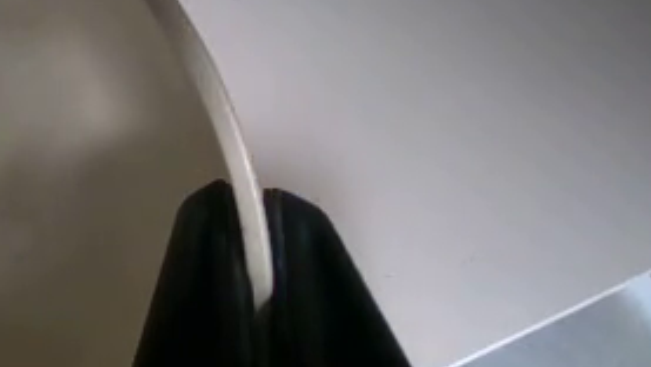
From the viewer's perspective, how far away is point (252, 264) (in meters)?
0.10

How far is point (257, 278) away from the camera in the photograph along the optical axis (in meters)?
0.10

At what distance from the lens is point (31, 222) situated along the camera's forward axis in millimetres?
154

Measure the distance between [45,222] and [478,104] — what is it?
90 mm

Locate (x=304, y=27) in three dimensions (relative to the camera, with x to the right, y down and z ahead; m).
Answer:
(-0.005, -0.032, 0.163)

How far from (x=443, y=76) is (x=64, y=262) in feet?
0.28

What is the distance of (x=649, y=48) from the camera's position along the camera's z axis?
15.5cm

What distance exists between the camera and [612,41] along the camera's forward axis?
15.6 cm

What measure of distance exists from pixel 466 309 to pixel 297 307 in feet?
0.23

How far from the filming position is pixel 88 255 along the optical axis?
0.495 ft

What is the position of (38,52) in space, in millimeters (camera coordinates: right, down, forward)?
(-57, -26, 146)

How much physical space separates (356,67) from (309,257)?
0.07 meters

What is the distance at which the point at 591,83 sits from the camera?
0.16 m

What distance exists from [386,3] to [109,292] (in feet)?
0.27

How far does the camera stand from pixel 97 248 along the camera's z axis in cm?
15.0

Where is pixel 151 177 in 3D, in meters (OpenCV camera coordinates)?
(-0.033, -0.001, 0.143)

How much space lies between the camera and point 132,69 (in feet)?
0.46

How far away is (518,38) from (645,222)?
0.04 metres
